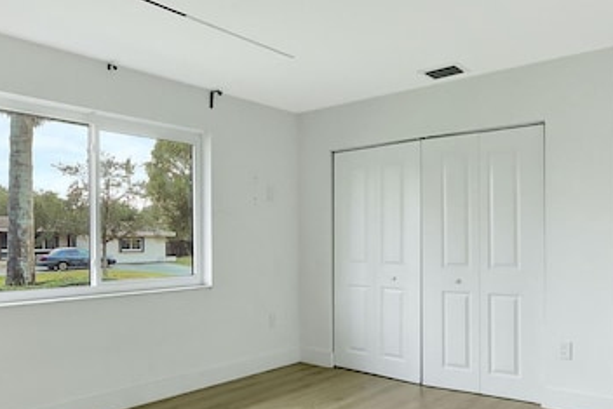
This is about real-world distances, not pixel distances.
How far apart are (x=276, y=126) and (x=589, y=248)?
9.75 ft

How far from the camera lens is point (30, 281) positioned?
3.55m

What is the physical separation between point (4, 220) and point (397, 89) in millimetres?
3283

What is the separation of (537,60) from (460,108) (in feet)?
2.24

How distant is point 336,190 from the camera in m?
5.34

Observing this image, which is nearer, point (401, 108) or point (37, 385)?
point (37, 385)

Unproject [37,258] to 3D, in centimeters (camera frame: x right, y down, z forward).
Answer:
(-186, 38, 361)

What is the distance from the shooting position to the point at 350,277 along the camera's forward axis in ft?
17.0

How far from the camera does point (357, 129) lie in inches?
203

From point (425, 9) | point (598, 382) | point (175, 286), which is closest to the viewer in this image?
point (425, 9)

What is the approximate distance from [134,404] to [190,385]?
538mm

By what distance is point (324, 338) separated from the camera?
208 inches

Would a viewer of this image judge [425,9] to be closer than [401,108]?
Yes

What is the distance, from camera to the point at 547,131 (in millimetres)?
4058

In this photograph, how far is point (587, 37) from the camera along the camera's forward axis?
360 centimetres

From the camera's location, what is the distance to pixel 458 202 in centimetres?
450

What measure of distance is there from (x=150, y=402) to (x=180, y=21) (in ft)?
9.03

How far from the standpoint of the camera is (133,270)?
4.15m

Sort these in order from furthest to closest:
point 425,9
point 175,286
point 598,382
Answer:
point 175,286 > point 598,382 > point 425,9

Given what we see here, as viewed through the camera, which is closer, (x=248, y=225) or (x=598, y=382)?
(x=598, y=382)

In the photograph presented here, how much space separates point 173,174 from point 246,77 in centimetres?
102

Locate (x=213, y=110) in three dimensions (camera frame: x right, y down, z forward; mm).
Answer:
(-821, -812, 4727)

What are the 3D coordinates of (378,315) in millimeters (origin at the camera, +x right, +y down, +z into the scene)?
(668, 1046, 4944)
